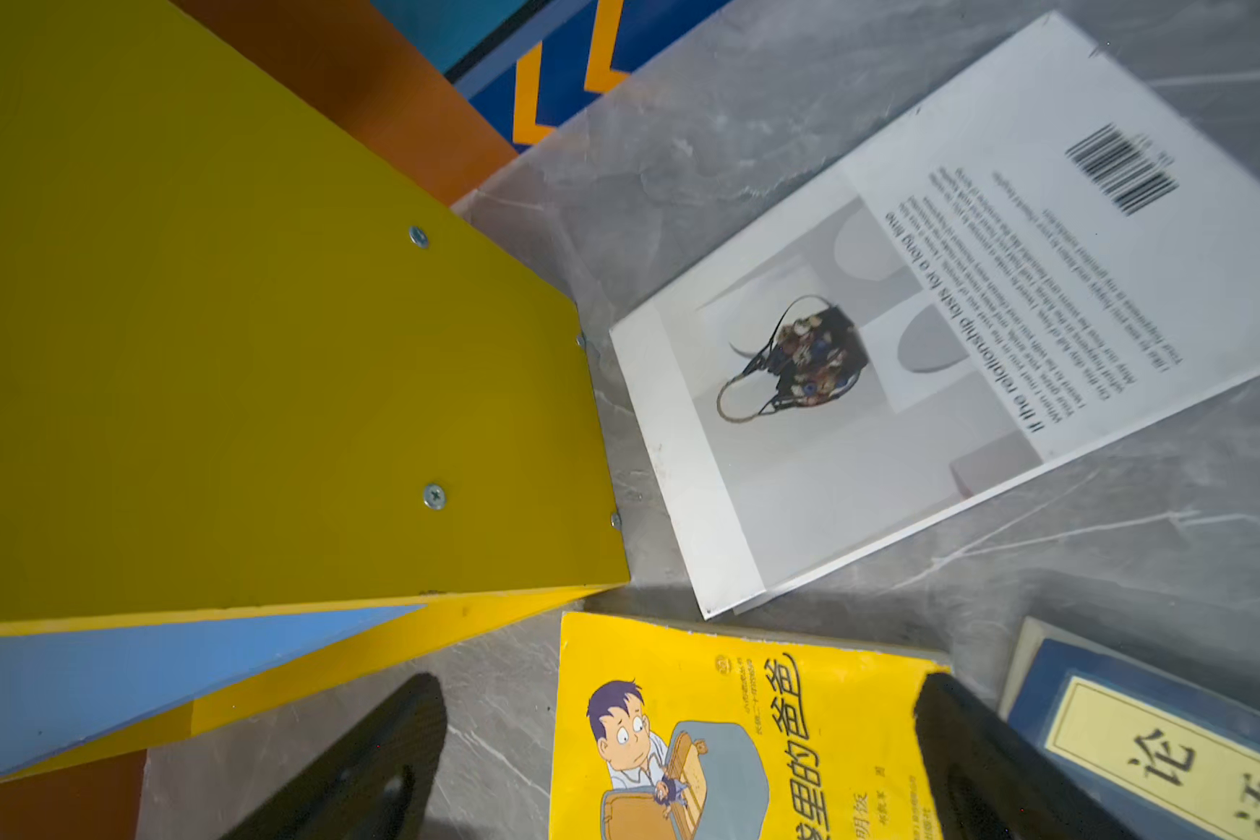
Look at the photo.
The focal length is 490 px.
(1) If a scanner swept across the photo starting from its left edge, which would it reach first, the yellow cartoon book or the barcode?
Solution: the yellow cartoon book
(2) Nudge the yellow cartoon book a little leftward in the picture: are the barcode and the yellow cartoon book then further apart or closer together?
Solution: further apart
